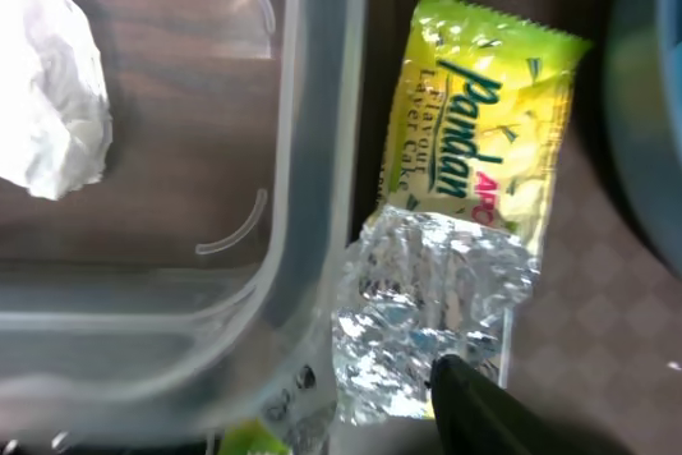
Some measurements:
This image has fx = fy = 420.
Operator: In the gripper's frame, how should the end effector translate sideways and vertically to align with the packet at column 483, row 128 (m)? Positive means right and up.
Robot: (0.053, 0.043)
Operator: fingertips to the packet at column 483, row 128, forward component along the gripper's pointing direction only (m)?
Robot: 0.062
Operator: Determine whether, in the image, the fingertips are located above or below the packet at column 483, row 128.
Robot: Below.
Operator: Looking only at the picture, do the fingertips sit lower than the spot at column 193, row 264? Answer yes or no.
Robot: Yes.
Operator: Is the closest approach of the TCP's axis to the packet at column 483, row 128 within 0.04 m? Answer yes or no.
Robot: No.
